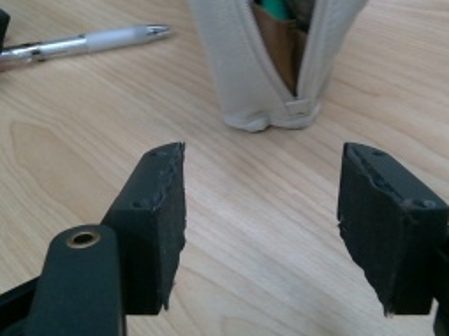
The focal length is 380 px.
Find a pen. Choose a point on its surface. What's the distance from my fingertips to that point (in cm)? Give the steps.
Where the fingertips would meet: pixel (261, 171), depth ≈ 11.2 cm
Pen: pixel (83, 43), depth ≈ 23.9 cm
Ahead = object depth - fingertip depth = 23.9 - 11.2 = 12.7 cm
Right of the fingertips ≈ -10.1 cm
Down from the fingertips ≈ -7.3 cm
Distance = √(ahead² + right² + down²) = √(12.7² + (-10.1)² + (-7.3)²) = 17.8 cm
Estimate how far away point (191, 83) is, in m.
0.213
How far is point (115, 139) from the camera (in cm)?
19.2
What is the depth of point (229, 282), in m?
0.140
